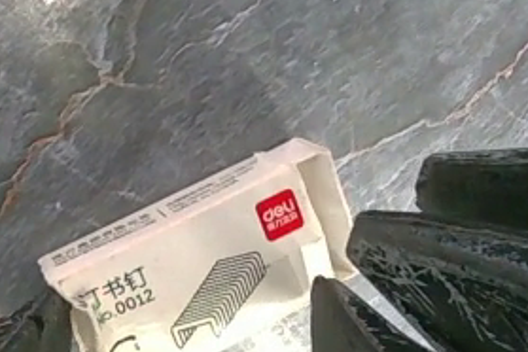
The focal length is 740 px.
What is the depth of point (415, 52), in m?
0.168
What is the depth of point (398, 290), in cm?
13.0
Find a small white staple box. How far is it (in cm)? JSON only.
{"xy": [192, 275], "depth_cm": 14.2}
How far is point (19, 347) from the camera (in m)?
0.111
